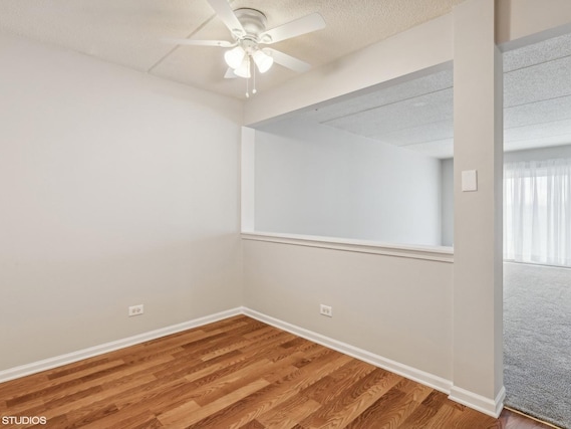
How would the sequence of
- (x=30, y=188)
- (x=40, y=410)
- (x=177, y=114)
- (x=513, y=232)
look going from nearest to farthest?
(x=40, y=410) < (x=30, y=188) < (x=177, y=114) < (x=513, y=232)

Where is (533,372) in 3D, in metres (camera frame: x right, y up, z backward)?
(1.81, -1.15, -2.31)

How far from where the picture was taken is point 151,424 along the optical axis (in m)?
1.79

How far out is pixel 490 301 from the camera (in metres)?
1.86

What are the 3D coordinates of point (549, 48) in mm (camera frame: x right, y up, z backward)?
(2036, 1277, -2441)

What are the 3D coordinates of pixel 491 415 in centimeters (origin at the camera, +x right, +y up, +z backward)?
(121, -118, -185)

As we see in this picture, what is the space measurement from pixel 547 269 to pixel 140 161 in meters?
7.35

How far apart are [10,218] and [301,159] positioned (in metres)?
3.11

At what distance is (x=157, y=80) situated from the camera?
298 cm

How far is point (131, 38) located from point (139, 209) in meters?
1.39

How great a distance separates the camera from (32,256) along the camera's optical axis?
2.36 meters

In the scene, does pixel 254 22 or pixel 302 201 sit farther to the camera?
pixel 302 201

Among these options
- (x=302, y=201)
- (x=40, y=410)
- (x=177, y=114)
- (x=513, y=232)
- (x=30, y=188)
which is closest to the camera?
(x=40, y=410)

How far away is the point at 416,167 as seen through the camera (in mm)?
7068

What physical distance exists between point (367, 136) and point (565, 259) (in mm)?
4922

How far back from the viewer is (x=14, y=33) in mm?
2253

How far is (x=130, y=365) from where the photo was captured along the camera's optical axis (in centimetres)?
247

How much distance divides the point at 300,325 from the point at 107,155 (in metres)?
2.33

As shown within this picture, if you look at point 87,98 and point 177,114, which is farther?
point 177,114

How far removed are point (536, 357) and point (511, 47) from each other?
2342mm

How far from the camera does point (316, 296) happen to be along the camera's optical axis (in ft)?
9.70

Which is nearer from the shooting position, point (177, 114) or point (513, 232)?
point (177, 114)

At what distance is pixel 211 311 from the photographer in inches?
134
